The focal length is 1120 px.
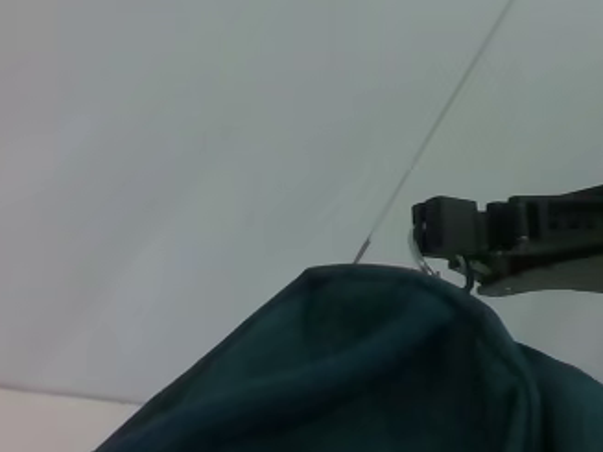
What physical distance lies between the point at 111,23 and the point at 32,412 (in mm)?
199

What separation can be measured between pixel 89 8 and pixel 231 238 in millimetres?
190

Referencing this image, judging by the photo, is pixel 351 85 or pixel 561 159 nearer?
pixel 351 85

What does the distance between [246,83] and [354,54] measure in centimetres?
8.0

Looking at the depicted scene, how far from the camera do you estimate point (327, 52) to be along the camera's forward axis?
24.87 inches

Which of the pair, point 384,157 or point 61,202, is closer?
point 61,202

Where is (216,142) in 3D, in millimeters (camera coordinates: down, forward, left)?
(-45, 610, 46)

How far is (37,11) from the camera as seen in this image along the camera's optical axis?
0.497m

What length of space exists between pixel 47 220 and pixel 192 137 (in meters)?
0.086

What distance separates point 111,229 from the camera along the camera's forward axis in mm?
592

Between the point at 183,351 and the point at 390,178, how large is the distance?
0.173 m

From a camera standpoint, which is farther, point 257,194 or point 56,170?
point 257,194

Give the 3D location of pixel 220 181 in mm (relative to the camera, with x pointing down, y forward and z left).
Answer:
(-25, 629, 45)

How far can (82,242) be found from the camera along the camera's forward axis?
58.3 centimetres

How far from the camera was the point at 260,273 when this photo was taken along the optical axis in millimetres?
697

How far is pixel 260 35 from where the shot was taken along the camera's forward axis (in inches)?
23.25

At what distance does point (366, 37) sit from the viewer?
2.123 ft

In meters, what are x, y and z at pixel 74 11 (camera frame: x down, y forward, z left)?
(-0.096, 0.509, 0.101)

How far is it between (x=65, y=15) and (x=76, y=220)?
11.3cm

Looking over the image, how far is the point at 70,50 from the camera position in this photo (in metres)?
0.518

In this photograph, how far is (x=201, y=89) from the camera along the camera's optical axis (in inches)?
22.92

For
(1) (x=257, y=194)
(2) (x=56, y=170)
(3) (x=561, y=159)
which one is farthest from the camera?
(3) (x=561, y=159)

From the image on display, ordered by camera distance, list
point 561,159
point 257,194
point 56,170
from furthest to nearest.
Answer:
point 561,159 > point 257,194 > point 56,170
